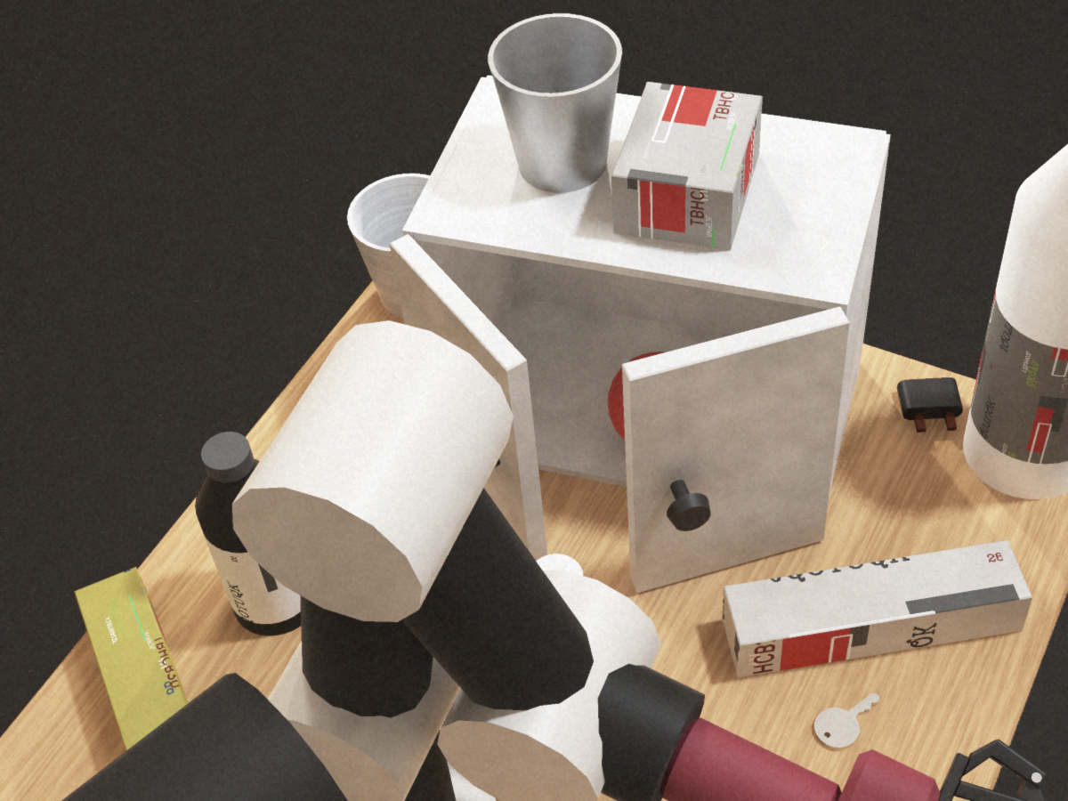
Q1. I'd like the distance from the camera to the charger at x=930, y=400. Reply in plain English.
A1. Roughly 1.150 m.

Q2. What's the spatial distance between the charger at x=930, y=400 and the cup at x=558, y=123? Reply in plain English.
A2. The distance is about 0.373 m.

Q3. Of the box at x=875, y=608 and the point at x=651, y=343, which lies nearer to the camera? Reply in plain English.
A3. The box at x=875, y=608 is nearer the lens.

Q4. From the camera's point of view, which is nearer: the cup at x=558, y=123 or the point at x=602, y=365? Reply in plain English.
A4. I'd say the cup at x=558, y=123.

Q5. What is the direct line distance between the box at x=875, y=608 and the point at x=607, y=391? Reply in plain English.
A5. Estimated: 0.280 m.

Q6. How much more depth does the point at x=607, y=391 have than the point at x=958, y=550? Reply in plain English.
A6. Just about 0.155 m.

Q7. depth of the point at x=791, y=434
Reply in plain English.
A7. Around 0.990 m.

